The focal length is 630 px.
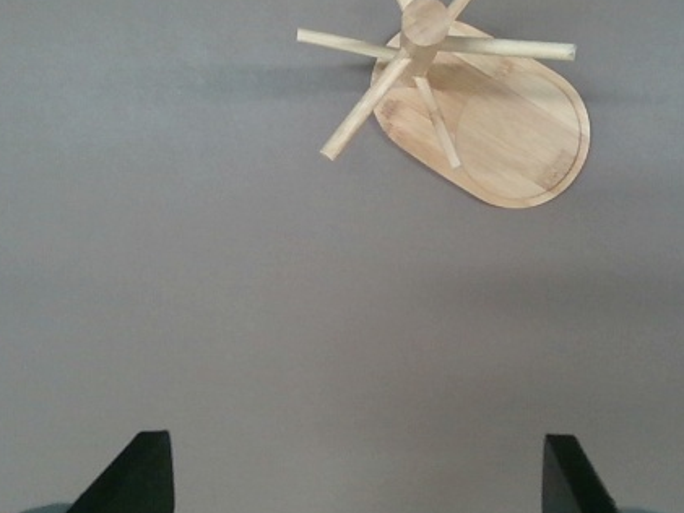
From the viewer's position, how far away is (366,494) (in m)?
0.671

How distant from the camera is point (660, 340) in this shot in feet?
2.025

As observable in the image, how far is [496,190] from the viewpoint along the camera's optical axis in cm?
59.4

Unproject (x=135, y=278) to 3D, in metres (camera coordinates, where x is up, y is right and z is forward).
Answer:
(-0.021, -0.203, 0.646)

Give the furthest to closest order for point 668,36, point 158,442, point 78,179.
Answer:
point 78,179, point 668,36, point 158,442

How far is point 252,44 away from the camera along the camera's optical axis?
1.955 feet

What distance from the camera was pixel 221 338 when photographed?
0.651m

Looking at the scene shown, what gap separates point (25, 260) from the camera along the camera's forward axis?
2.136 feet

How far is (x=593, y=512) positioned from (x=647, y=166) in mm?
552

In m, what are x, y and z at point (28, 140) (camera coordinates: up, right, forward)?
(0.113, -0.301, 0.629)

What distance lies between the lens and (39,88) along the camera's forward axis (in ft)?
2.030

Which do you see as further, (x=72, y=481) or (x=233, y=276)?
(x=72, y=481)

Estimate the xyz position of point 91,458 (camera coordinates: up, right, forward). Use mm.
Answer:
(-210, -259, 686)

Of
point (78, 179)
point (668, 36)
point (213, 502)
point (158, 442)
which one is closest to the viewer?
point (158, 442)

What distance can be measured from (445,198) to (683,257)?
24.5cm

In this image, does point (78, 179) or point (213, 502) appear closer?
point (78, 179)

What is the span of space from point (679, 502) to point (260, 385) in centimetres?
46.1

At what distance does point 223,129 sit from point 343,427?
32.5 centimetres

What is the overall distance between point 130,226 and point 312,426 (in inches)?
10.71

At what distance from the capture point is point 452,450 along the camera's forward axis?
655mm

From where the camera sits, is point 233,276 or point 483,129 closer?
point 483,129

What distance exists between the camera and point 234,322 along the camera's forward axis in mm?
647

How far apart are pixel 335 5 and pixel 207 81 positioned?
14.2 centimetres
